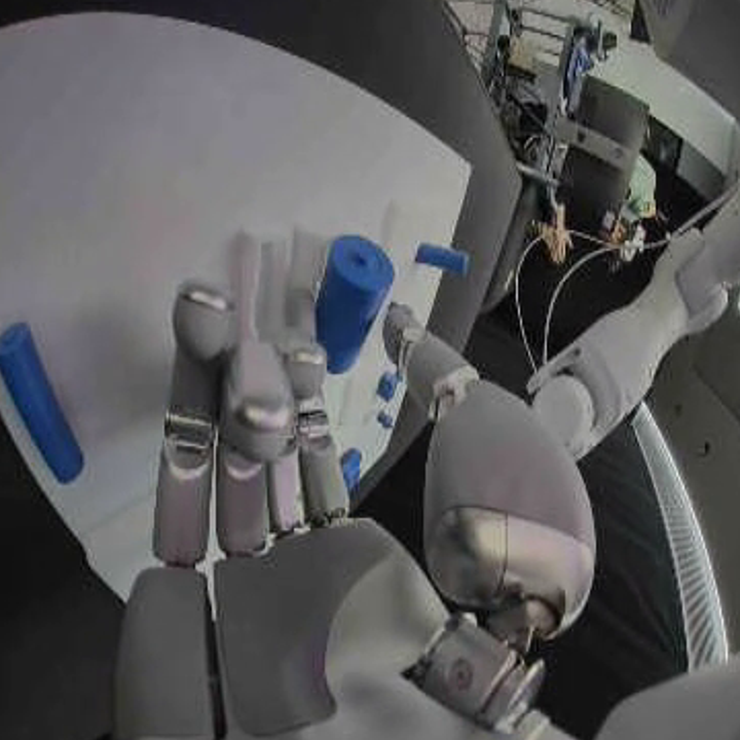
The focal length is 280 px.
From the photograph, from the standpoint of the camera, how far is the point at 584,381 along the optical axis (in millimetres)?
293

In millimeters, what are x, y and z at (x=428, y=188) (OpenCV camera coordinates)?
(52, -126, 218)

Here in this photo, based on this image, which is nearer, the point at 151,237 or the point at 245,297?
the point at 151,237

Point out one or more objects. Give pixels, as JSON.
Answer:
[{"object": "loose peg", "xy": [35, 401]}]

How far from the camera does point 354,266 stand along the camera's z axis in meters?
0.131

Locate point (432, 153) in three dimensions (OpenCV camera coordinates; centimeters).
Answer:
(5.4, -14.4, 20.1)

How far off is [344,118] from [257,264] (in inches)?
3.04

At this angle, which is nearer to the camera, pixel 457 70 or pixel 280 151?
pixel 280 151

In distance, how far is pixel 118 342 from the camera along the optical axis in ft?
0.264

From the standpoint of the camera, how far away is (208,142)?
0.258ft

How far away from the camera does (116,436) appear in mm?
92

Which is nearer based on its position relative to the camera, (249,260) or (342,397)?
(249,260)

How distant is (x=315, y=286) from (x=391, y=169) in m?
0.085

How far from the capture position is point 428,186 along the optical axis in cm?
21.6

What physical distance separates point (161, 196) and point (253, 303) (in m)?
0.063

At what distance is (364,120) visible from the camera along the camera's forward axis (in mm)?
132

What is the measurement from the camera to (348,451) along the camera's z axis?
12.95 inches

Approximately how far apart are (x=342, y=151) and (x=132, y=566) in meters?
0.243
